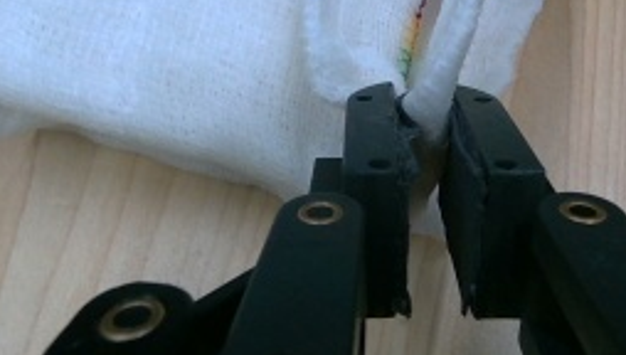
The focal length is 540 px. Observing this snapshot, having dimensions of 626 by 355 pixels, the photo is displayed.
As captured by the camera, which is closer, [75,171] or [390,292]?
[390,292]

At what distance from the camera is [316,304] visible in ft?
0.196

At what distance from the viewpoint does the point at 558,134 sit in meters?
0.126

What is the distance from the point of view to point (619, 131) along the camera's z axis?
0.405 ft

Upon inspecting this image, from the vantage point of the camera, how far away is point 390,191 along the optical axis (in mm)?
77

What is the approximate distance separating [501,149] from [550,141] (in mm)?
55

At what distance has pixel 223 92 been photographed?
115mm

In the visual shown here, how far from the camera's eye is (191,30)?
11.7cm

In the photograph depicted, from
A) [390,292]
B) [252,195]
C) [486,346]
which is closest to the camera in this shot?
[390,292]

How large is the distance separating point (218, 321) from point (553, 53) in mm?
112

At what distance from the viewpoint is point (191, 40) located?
117 millimetres

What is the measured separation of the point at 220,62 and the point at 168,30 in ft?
0.046

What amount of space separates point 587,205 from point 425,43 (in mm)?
47

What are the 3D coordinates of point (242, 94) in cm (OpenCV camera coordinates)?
(-1.4, -1.7, 11.5)

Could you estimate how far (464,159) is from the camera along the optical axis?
8.4 centimetres

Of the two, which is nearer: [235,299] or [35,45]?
[235,299]

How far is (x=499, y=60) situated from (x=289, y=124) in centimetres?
5.7

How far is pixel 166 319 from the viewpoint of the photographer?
6.4 cm

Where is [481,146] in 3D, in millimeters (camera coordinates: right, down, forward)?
(26, -5, 80)

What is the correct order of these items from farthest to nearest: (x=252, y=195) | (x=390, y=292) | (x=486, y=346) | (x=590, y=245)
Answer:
(x=252, y=195), (x=486, y=346), (x=390, y=292), (x=590, y=245)

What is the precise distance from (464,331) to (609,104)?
6.8cm

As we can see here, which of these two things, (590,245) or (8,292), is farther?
(8,292)

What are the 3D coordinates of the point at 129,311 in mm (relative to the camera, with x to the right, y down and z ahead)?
(-21, 15, 66)
